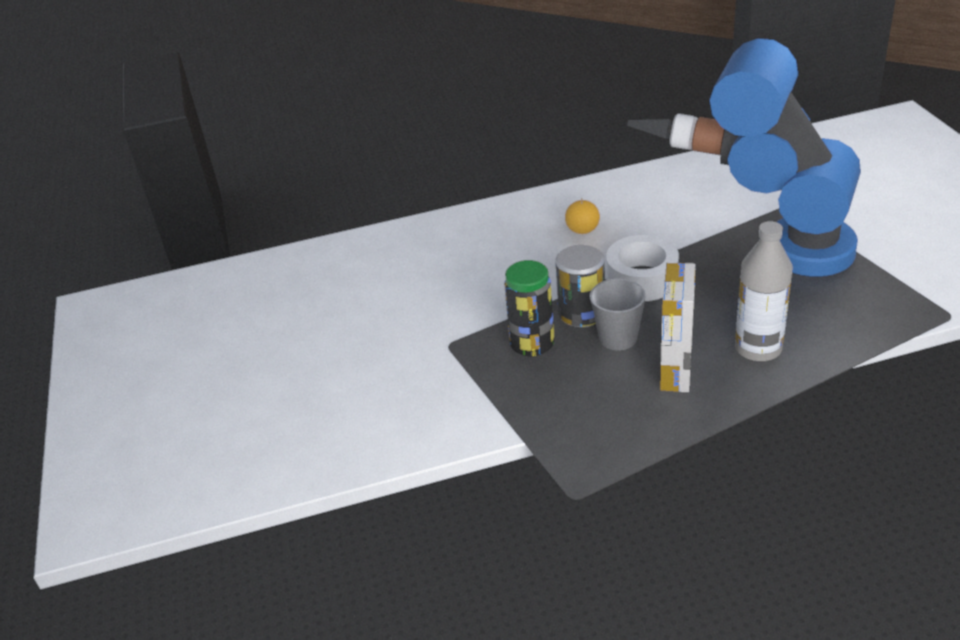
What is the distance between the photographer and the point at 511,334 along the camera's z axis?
1.53 meters

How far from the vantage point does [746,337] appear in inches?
58.17

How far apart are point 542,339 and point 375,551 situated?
0.82m

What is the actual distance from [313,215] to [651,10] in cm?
166.3

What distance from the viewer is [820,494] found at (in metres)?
2.14

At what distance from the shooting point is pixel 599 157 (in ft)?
10.75

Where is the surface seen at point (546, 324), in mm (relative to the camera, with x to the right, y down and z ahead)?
(98, 7, 1511)

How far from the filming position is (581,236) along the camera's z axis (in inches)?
70.15

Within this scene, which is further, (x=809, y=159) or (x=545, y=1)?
(x=545, y=1)

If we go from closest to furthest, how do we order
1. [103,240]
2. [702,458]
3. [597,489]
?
[597,489], [702,458], [103,240]

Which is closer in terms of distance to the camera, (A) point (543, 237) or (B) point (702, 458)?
(A) point (543, 237)

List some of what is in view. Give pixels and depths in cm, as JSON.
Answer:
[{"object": "box", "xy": [677, 326], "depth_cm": 138.3}, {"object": "can", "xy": [578, 283], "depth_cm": 153.0}]

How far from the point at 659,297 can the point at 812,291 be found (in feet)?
0.78

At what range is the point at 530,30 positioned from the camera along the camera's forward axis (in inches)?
160.80

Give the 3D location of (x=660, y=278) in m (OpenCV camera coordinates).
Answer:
(0.282, -0.065, 1.601)

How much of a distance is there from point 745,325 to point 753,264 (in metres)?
0.10

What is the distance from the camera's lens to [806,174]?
1.54 metres

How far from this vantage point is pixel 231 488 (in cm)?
139.6
